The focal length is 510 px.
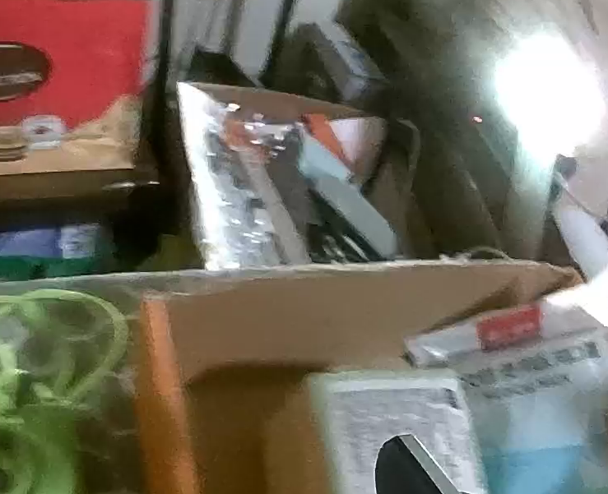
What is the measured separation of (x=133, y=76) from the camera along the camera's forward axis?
52.5 cm

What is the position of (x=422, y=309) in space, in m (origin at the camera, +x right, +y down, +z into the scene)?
(0.072, 0.035, 0.299)

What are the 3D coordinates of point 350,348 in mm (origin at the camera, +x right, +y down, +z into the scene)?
(29, 60, 303)

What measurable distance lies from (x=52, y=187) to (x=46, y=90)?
5.36 inches

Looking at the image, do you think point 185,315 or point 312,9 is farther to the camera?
point 312,9

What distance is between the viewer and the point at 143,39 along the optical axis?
0.491 m

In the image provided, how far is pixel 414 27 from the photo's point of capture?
0.916m

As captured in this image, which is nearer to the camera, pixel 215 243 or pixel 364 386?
pixel 364 386

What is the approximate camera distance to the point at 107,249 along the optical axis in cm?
72.1

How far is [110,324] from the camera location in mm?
281

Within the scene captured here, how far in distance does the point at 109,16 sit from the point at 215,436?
41.8cm

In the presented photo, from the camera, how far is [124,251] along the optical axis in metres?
0.723

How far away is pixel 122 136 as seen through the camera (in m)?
0.587

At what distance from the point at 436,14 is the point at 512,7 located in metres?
0.157

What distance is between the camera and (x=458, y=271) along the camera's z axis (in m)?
0.284

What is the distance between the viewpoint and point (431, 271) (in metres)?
0.272

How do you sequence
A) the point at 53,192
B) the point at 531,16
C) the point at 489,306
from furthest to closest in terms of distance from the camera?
the point at 531,16
the point at 53,192
the point at 489,306

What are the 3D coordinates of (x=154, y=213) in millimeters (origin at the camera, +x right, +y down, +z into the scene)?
(-205, -48, 680)

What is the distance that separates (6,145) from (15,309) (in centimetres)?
35.2

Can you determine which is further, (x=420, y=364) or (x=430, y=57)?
(x=430, y=57)

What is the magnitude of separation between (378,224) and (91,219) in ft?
1.253

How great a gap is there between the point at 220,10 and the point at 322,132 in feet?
1.388

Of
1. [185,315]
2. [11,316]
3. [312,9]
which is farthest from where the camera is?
[312,9]
